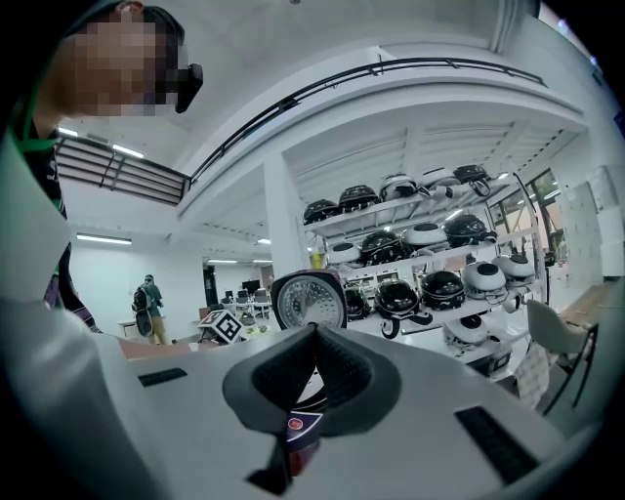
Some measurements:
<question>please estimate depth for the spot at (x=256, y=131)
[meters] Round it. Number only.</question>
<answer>1.3</answer>
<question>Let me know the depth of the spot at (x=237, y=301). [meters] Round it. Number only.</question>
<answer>5.5</answer>
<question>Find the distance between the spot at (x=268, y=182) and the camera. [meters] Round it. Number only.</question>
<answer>1.3</answer>
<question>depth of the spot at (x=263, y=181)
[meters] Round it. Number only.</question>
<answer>1.6</answer>
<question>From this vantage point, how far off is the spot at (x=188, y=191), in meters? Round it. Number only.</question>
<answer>1.9</answer>
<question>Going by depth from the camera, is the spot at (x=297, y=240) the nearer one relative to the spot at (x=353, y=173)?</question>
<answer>Yes.</answer>
